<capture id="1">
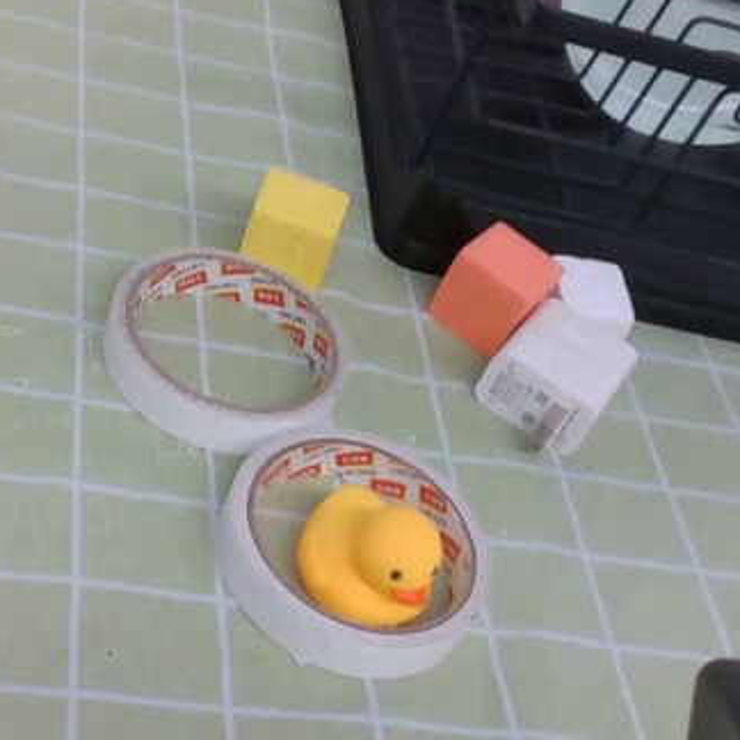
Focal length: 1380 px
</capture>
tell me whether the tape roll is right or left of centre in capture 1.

left

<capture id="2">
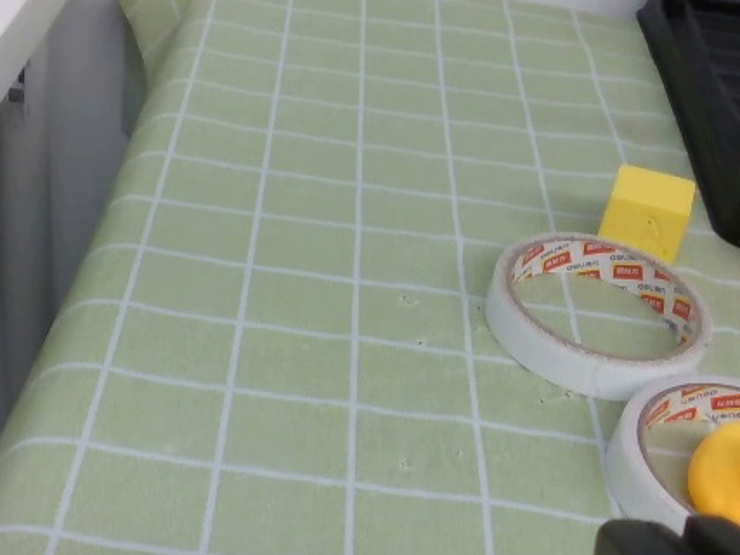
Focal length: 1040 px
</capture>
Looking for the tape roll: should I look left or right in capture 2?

right

